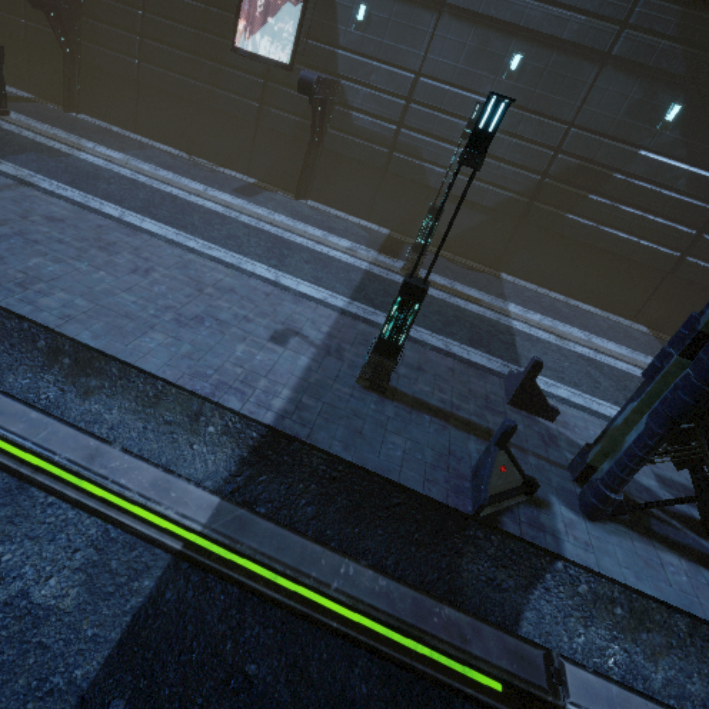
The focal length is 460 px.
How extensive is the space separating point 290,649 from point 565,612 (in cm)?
436

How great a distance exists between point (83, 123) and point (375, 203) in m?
13.8

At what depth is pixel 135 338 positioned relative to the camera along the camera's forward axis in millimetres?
8374

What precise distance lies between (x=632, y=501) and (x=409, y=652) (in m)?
5.70

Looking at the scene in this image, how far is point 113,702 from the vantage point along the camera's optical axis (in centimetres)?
499

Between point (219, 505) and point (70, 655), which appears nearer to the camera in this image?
point (70, 655)

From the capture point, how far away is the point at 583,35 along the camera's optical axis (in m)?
16.0

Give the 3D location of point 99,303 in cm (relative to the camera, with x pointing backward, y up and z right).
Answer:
(-886, 105, -524)

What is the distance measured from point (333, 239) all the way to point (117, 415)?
441 inches

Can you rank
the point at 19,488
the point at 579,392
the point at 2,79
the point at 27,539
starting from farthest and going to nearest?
the point at 2,79
the point at 579,392
the point at 19,488
the point at 27,539

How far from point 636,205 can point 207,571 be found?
19330 millimetres

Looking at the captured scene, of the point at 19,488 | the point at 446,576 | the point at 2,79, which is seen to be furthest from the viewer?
the point at 2,79

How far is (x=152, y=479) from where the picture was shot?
256 inches

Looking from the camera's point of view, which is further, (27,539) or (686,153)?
(686,153)

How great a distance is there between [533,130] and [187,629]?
62.1 ft

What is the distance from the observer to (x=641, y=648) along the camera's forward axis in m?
7.63

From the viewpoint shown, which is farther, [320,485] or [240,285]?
[240,285]

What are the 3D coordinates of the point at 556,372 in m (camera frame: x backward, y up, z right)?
(-13.48, -0.45, 5.60)

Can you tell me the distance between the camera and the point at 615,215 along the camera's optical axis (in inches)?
725

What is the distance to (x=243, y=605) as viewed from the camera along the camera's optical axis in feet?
20.8

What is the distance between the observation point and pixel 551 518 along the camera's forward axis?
27.3 ft

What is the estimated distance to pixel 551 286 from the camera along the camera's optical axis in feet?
66.8

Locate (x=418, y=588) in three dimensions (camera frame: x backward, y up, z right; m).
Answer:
(-6.69, -3.25, 0.85)
